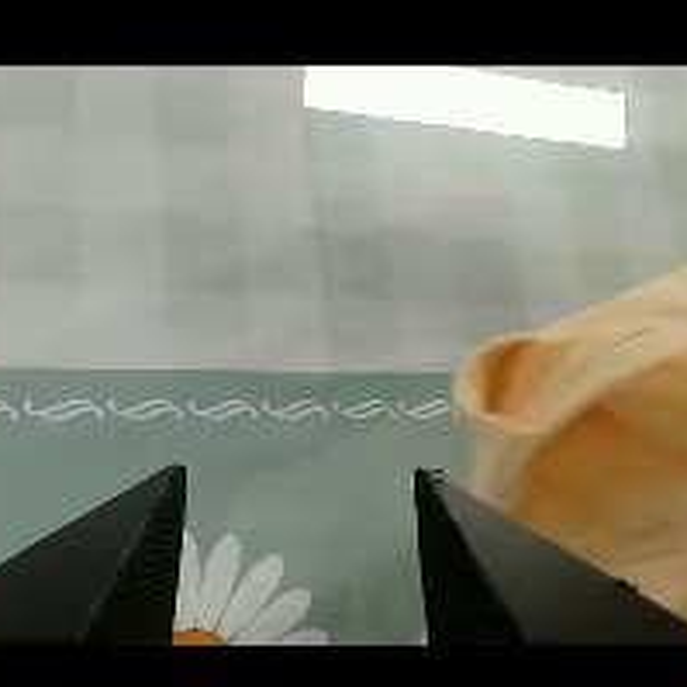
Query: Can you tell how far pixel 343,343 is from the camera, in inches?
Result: about 15.6 inches
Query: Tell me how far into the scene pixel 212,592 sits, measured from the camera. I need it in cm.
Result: about 33.6 centimetres
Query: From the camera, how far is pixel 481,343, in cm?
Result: about 42.7 centimetres
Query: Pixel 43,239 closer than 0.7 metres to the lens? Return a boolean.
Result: true
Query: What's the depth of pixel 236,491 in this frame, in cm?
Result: about 35.4 centimetres
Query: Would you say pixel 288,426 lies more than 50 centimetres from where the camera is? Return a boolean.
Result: false
